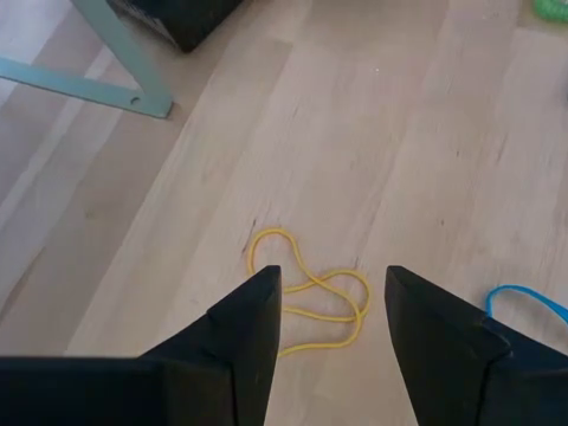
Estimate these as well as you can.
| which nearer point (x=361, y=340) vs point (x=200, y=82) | Point (x=361, y=340) |
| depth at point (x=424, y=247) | 8.5 inches |
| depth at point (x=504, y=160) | 8.9 inches |
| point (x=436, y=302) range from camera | 3.1 inches |
